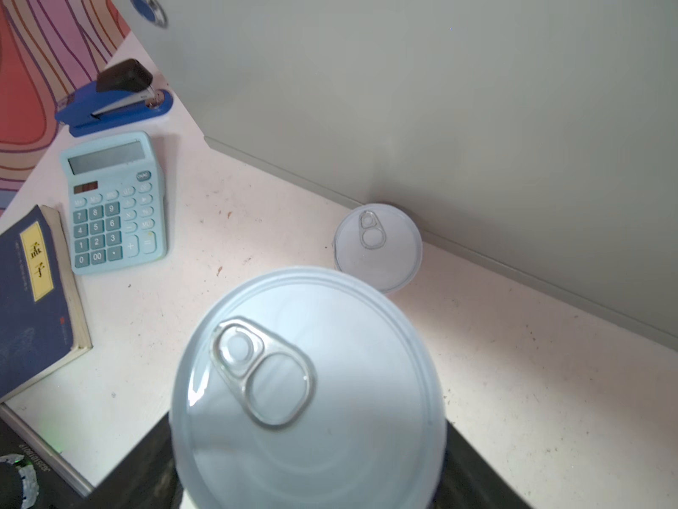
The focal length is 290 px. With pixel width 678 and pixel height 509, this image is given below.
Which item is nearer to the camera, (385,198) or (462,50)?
(462,50)

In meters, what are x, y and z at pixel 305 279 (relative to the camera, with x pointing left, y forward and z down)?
(0.011, 0.089, 0.007)

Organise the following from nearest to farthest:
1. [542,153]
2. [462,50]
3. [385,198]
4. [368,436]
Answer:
[368,436] → [462,50] → [542,153] → [385,198]

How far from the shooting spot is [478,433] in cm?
26.9

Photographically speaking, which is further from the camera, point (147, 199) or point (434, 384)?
point (147, 199)

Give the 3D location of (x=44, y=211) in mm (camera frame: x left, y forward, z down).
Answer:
(368, 310, -51)

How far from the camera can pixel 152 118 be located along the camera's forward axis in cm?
36.3

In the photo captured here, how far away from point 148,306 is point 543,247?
37.9 centimetres

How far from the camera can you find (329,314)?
86 millimetres

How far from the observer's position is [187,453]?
2.80 inches

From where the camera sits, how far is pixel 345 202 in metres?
0.313

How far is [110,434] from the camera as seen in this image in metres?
0.267

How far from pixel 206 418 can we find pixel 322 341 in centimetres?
3.8

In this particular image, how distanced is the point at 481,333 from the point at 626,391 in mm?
117

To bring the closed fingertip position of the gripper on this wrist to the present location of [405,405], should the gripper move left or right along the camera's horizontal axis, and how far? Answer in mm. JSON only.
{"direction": "right", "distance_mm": 31}

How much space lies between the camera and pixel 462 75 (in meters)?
0.139

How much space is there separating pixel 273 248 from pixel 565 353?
0.955 feet

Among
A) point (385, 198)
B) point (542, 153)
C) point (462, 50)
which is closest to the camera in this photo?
point (462, 50)

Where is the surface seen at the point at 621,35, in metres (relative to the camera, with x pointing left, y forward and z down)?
(-0.091, 0.107, -0.067)

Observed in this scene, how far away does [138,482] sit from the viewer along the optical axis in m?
0.058

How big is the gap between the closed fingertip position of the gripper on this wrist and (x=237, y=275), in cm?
23.8

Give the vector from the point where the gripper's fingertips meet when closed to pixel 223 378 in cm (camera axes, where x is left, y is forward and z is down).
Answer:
(2.0, -1.5, -1.7)

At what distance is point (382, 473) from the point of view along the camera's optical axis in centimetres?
7.6

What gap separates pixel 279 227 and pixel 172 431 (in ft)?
0.847

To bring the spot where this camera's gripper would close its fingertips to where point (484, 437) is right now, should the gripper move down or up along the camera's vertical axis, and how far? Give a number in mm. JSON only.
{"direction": "down", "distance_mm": 99}

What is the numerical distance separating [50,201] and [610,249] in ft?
1.889

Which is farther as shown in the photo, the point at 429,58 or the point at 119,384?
the point at 119,384
